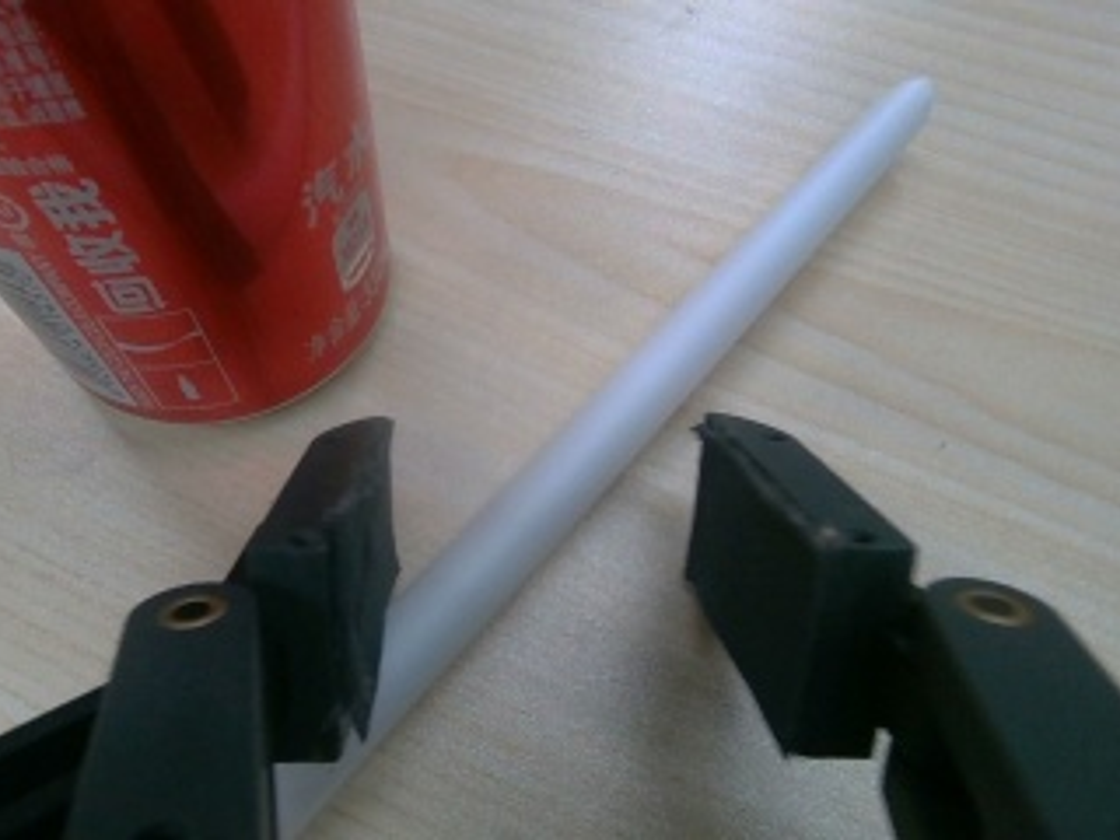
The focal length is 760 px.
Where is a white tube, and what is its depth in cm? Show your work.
Position in the image: (474, 579)
Opposite edges: (569, 425), (620, 472)
Size in the image = √((620 − 569)² + (472 − 425)²) = 69 px
True size ≈ 1.0 cm
Distance = focal length × true size ÷ size in the image = 760 × 1.0 ÷ 69 = 11.0 cm
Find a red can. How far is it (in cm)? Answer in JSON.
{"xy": [124, 138], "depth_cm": 6.9}
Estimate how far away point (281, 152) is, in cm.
8.2
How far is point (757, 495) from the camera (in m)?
0.077
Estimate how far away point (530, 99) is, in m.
0.156
